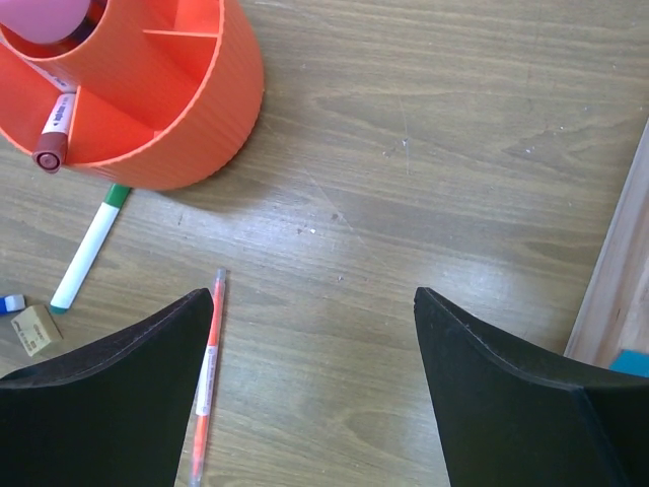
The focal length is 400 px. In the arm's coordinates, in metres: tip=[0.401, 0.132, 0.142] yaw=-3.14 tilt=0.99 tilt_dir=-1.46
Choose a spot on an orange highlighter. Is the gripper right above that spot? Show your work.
Orange highlighter: at (221, 273)
Going straight down, the gripper lands at: (347, 293)
Offset right in the image ≈ -0.090 m
Offset up in the image ≈ 0.015 m
Image right, in the arm's axes = (cos(yaw), sin(yaw)) = (cos(-3.14), sin(-3.14)) = (-1.000, -0.002)
Image up, in the arm's axes = (-sin(yaw), cos(yaw)) = (0.002, -1.000)
Move = offset right · image right + offset up · image up = -0.090 · (-1.000, -0.002) + 0.015 · (0.002, -1.000) = (0.090, -0.015) m
Target = tip + move = (0.401, 0.132) + (0.090, -0.015) = (0.491, 0.117) m
Length of the move = √(0.090² + (-0.015)²) = 0.091 m
Lined up (within 0.02 m)? 0.091 ≥ 0.02, so no
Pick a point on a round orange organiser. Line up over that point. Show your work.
Round orange organiser: at (167, 71)
Going straight down, the gripper lands at: (347, 293)
Offset right in the image ≈ -0.095 m
Offset up in the image ≈ 0.129 m
Image right, in the arm's axes = (cos(yaw), sin(yaw)) = (cos(-3.14), sin(-3.14)) = (-1.000, -0.002)
Image up, in the arm's axes = (-sin(yaw), cos(yaw)) = (0.002, -1.000)
Move = offset right · image right + offset up · image up = -0.095 · (-1.000, -0.002) + 0.129 · (0.002, -1.000) = (0.095, -0.129) m
Target = tip + move = (0.401, 0.132) + (0.095, -0.129) = (0.496, 0.003) m
Length of the move = √(0.095² + (-0.129)²) = 0.160 m
Lined up before moving (within 0.02 m)? 0.160 ≥ 0.02, so no
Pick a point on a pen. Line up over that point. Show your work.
Pen: at (102, 222)
Going straight down, the gripper lands at: (347, 293)
Offset right in the image ≈ -0.183 m
Offset up in the image ≈ 0.054 m
Image right, in the arm's axes = (cos(yaw), sin(yaw)) = (cos(-3.14), sin(-3.14)) = (-1.000, -0.002)
Image up, in the arm's axes = (-sin(yaw), cos(yaw)) = (0.002, -1.000)
Move = offset right · image right + offset up · image up = -0.183 · (-1.000, -0.002) + 0.054 · (0.002, -1.000) = (0.183, -0.054) m
Target = tip + move = (0.401, 0.132) + (0.183, -0.054) = (0.584, 0.078) m
Length of the move = √(0.183² + (-0.054)²) = 0.191 m
Lined up before moving (within 0.02 m)? 0.191 ≥ 0.02, so no
